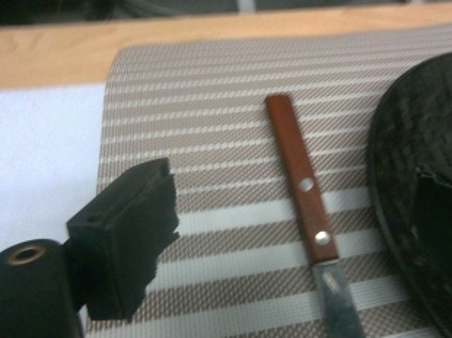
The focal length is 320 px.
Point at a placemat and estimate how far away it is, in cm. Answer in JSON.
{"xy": [231, 290], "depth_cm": 13.4}
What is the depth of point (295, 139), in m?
0.166
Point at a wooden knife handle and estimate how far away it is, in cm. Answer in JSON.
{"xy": [315, 225], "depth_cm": 14.2}
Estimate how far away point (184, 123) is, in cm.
18.3
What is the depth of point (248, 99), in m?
0.195
